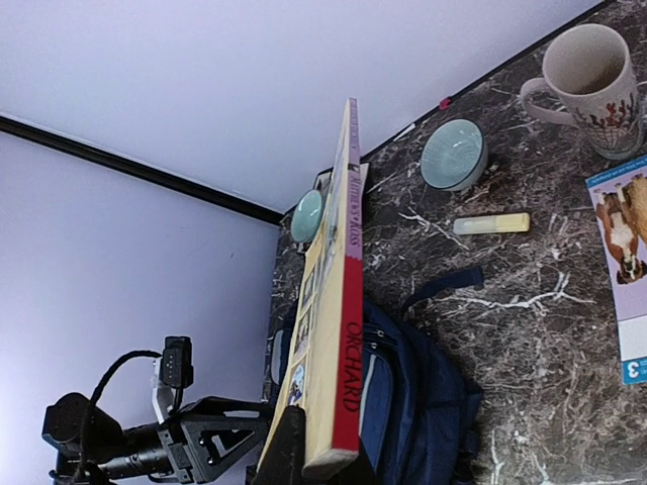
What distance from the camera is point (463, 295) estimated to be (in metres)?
0.439

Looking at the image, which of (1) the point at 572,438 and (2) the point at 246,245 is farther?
(2) the point at 246,245

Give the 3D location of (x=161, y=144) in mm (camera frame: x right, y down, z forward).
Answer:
(-378, -242, 778)

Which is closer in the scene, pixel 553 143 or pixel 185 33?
pixel 553 143

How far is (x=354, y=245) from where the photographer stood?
0.317 feet

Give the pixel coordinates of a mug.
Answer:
[591, 86]

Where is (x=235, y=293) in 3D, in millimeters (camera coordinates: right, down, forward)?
(-216, 138, 923)

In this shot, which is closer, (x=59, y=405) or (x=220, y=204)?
(x=59, y=405)

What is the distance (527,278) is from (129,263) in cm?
83.0

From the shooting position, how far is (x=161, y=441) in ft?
0.936

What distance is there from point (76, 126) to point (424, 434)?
0.961 metres

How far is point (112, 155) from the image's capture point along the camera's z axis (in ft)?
2.642

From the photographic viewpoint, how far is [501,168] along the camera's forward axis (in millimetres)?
434

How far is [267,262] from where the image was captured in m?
1.011

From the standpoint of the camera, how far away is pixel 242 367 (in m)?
0.863

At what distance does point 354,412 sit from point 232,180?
0.906 metres

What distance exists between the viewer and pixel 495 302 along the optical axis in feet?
1.285

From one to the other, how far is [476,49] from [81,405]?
725 mm
